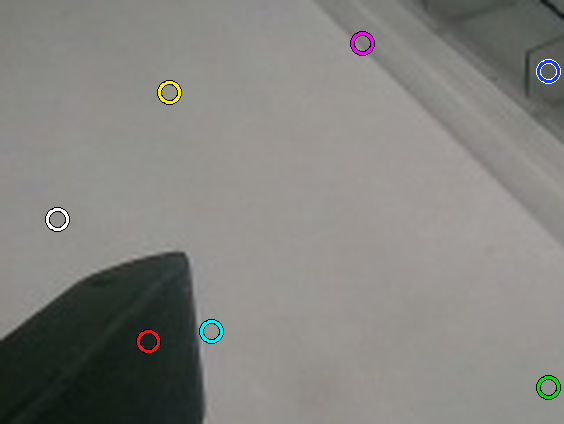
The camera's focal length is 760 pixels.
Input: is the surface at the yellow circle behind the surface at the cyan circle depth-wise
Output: Yes.
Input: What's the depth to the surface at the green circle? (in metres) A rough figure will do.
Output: 0.17
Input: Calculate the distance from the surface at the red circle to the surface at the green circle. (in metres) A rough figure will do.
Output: 0.11
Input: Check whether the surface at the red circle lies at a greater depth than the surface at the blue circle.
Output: No.
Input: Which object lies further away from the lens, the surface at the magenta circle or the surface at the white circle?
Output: surface at the magenta circle
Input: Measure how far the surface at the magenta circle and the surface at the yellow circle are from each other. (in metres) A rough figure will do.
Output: 0.07
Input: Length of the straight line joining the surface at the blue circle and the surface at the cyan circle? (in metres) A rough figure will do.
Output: 0.12
